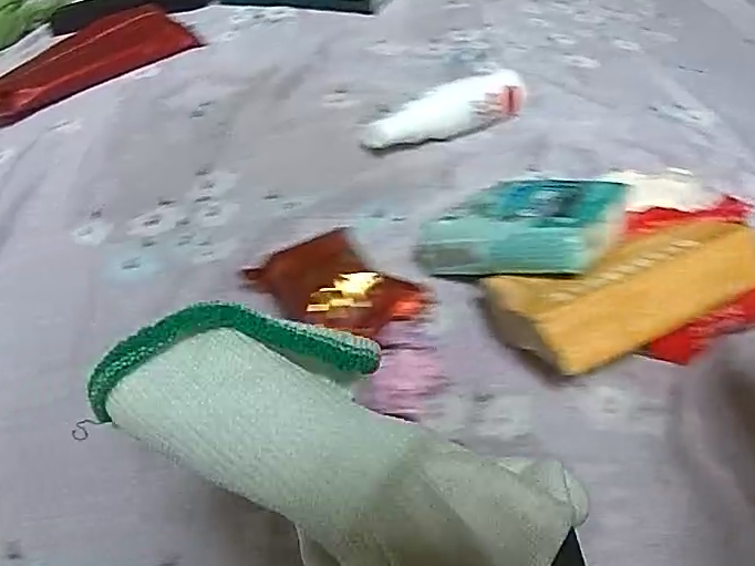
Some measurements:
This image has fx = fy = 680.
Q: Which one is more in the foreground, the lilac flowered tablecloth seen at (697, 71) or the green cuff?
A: green cuff
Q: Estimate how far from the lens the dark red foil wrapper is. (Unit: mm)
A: 242
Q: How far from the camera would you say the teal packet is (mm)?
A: 257
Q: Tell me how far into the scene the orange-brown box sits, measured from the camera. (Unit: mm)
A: 243
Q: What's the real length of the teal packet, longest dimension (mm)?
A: 85
